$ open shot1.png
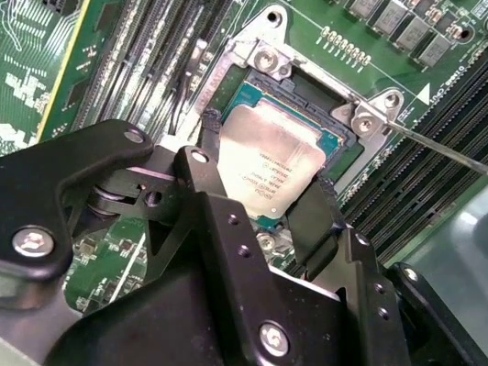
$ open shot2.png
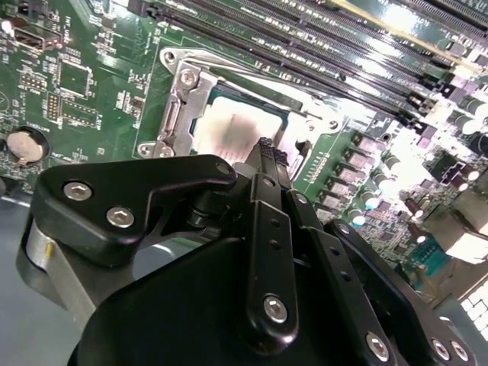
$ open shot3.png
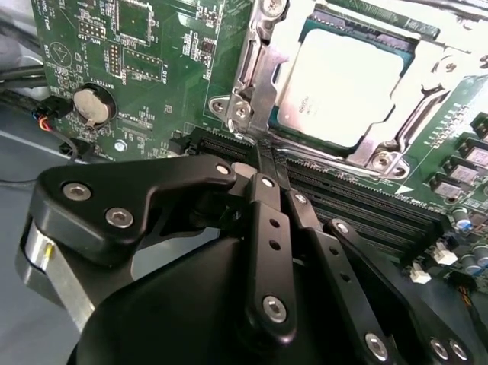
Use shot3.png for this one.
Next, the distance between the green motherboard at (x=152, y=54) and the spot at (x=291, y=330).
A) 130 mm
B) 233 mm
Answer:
A
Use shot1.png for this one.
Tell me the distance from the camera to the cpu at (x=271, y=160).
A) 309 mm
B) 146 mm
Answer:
B
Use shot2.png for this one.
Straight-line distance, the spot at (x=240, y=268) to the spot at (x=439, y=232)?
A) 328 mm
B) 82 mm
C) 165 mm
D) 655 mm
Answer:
C
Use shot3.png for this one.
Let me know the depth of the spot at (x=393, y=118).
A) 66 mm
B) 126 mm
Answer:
B
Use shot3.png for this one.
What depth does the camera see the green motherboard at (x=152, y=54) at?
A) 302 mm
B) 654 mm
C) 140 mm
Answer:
C
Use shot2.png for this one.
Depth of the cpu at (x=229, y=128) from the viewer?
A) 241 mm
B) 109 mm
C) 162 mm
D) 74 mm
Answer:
C
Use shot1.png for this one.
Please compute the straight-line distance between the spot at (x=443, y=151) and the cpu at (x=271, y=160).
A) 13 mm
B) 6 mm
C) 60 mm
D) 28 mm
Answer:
C
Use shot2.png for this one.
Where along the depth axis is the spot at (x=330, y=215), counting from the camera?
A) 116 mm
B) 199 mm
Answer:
B
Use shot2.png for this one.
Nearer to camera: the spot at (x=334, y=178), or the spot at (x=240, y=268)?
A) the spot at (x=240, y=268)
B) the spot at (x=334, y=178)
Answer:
A
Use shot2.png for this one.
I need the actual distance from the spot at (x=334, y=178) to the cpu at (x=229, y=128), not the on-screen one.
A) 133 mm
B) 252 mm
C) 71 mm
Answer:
C
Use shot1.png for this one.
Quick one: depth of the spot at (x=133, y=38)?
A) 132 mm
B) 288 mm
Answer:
A
